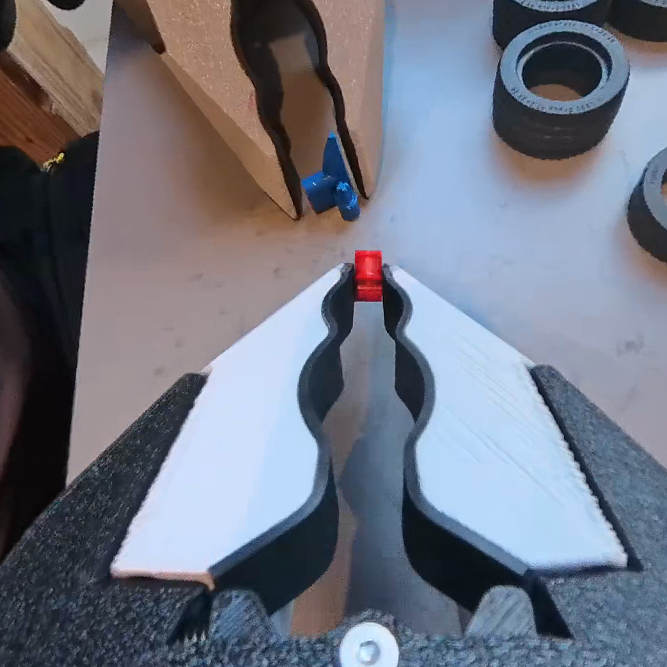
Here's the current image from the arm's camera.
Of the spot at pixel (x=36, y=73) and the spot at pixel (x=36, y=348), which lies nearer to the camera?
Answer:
The spot at pixel (x=36, y=348) is closer.
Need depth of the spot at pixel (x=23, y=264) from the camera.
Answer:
Roughly 12.6 inches.
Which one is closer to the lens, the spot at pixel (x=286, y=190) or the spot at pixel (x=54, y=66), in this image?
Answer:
The spot at pixel (x=286, y=190) is nearer.
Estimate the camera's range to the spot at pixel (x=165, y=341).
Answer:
It's roughly 7.4 inches from the lens.
